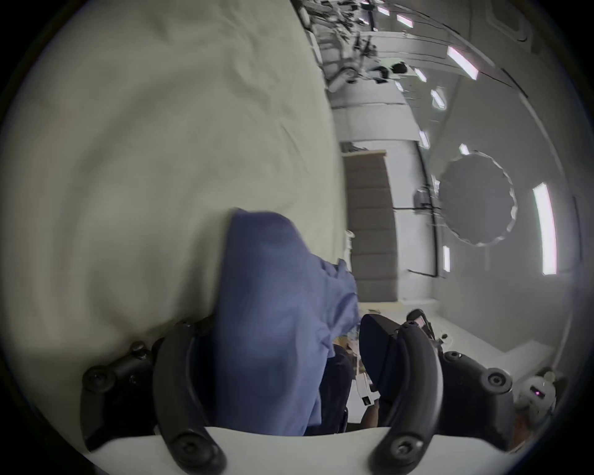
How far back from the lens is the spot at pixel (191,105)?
7.8 cm
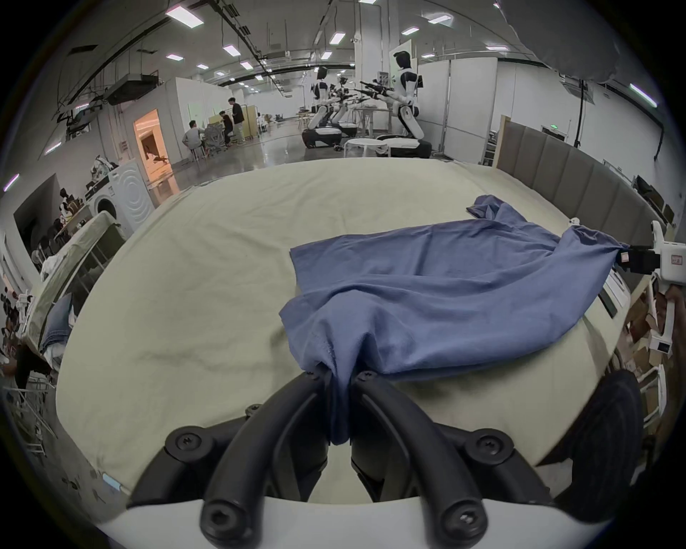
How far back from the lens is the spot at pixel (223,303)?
28.5 cm
